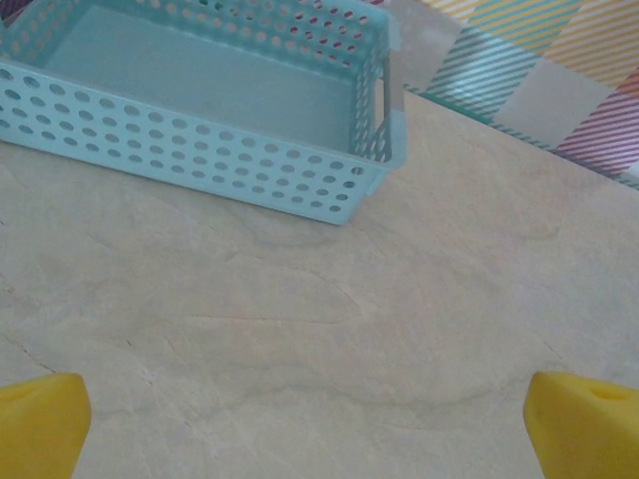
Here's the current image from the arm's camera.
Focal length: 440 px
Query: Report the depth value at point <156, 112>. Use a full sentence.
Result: In this image, the depth of point <156, 112> is roughly 25.7 centimetres.
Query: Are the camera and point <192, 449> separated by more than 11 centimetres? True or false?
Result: True
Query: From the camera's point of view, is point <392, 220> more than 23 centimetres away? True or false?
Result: True
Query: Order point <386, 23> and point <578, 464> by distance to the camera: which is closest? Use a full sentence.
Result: In the comparison between point <386, 23> and point <578, 464>, the closer to the camera is point <578, 464>.
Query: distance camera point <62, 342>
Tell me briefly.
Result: Judging by eye, point <62, 342> is 24.4 centimetres from the camera.
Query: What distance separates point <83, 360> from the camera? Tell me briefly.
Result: The distance between the lens and point <83, 360> is 24.3 centimetres.
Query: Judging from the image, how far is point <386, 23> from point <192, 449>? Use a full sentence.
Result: The segment joining point <386, 23> and point <192, 449> has a length of 37.3 centimetres.
